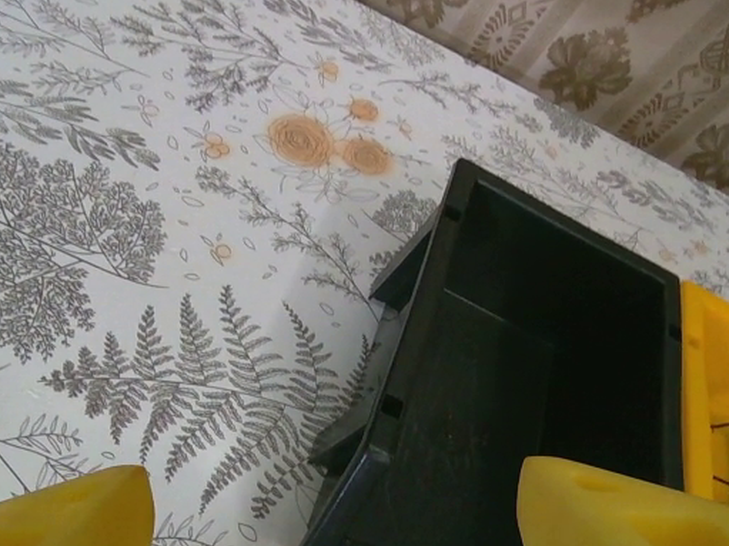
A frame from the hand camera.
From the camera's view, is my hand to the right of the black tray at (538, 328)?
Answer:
No
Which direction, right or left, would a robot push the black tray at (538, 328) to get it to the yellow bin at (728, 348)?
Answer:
Right
